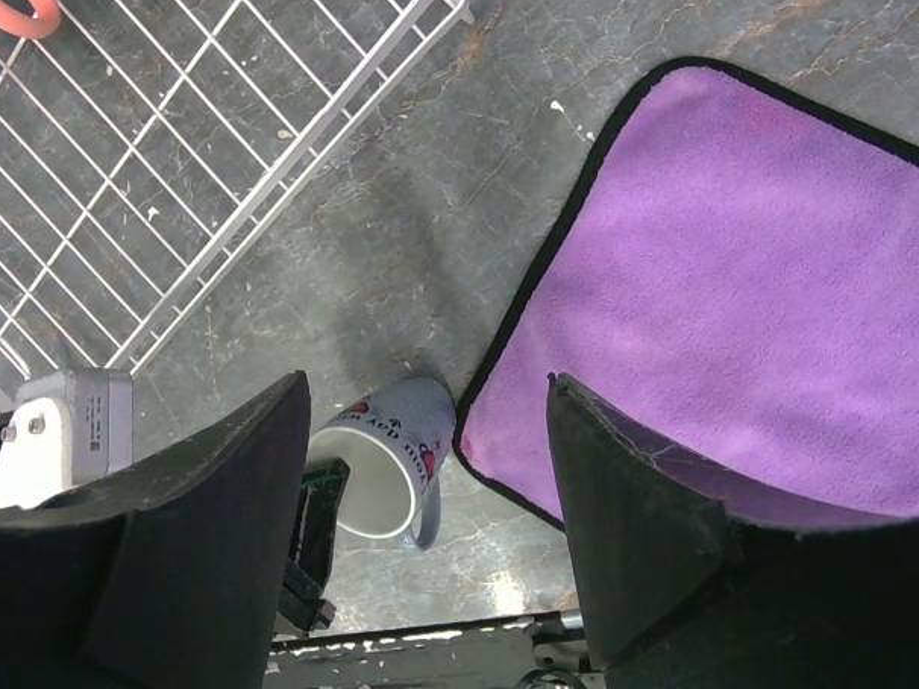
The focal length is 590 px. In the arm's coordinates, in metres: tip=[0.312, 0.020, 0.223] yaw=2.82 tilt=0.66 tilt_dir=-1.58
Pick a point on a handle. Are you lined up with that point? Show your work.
Handle: pixel (411, 541)
Spot straight below the gripper: (513, 263)
Error right in the image ≈ -0.046 m
Error up in the image ≈ -0.150 m
Image right, in the arm's axes = (cos(yaw), sin(yaw)) = (cos(2.82), sin(2.82)) = (-0.949, 0.316)
Image up, in the arm's axes = (-sin(yaw), cos(yaw)) = (-0.316, -0.949)
Move = error right × image right + error up × image up = -0.046 × (-0.949, 0.316) + (-0.150) × (-0.316, -0.949) = (0.091, 0.128) m
Goal = tip + move = (0.312, 0.020) + (0.091, 0.128) = (0.403, 0.148) m
Distance to move = √(0.091² + 0.128²) = 0.157 m
Lined up (within 0.02 m)? 0.157 ≥ 0.02, so no
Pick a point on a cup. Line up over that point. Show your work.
Cup: pixel (392, 437)
Spot straight below the gripper: (513, 263)
Error right in the image ≈ -0.050 m
Error up in the image ≈ -0.078 m
Image right, in the arm's axes = (cos(yaw), sin(yaw)) = (cos(2.82), sin(2.82)) = (-0.949, 0.316)
Image up, in the arm's axes = (-sin(yaw), cos(yaw)) = (-0.316, -0.949)
Move = error right × image right + error up × image up = -0.050 × (-0.949, 0.316) + (-0.078) × (-0.316, -0.949) = (0.072, 0.058) m
Goal = tip + move = (0.312, 0.020) + (0.072, 0.058) = (0.384, 0.078) m
Distance to move = √(0.072² + 0.058²) = 0.092 m
Lined up to begin with (within 0.02 m)? 0.092 ≥ 0.02, so no
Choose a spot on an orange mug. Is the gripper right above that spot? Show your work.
Orange mug: pixel (41, 28)
Spot straight below the gripper: (513, 263)
Error right in the image ≈ -0.233 m
Error up in the image ≈ 0.124 m
Image right, in the arm's axes = (cos(yaw), sin(yaw)) = (cos(2.82), sin(2.82)) = (-0.949, 0.316)
Image up, in the arm's axes = (-sin(yaw), cos(yaw)) = (-0.316, -0.949)
Move = error right × image right + error up × image up = -0.233 × (-0.949, 0.316) + 0.124 × (-0.316, -0.949) = (0.182, -0.191) m
Goal = tip + move = (0.312, 0.020) + (0.182, -0.191) = (0.494, -0.171) m
Distance to move = √(0.182² + (-0.191)²) = 0.264 m
Lined up (within 0.02 m)? 0.264 ≥ 0.02, so no
